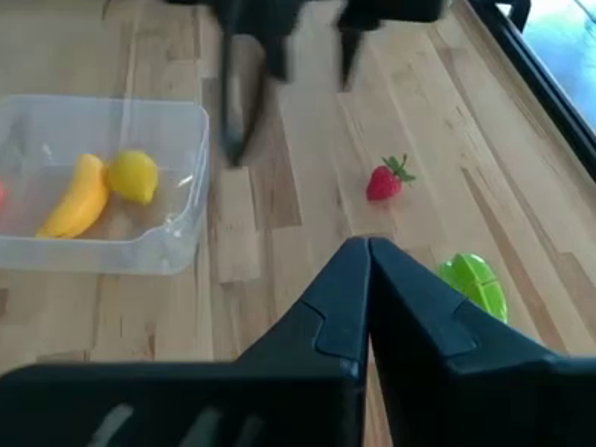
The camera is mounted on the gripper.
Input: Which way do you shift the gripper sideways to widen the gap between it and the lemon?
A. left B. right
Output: B
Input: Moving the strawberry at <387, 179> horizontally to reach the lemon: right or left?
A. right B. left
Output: B
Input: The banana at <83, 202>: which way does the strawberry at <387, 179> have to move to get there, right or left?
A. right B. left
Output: B
